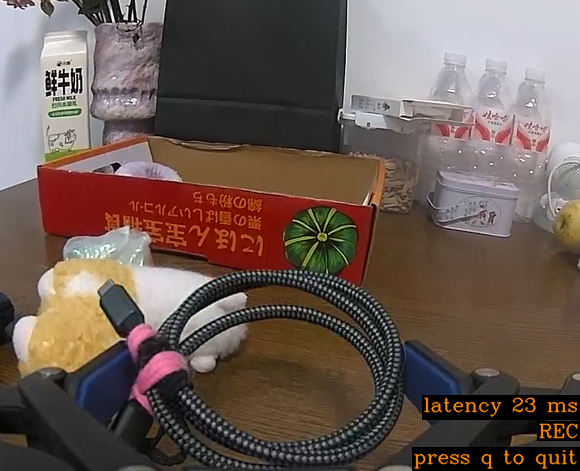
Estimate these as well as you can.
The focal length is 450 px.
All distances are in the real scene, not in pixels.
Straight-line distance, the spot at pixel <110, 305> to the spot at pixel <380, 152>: 48 centimeters.
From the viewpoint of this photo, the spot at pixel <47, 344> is 17 centimeters away.
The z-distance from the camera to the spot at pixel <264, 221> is 35 centimeters.
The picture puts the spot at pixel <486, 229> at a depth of 52 centimeters.
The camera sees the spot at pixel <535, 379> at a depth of 25 centimeters.
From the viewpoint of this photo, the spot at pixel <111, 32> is 56 centimeters away.
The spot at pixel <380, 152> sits 56 centimeters from the camera.
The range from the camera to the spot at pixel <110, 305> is 14 centimeters.
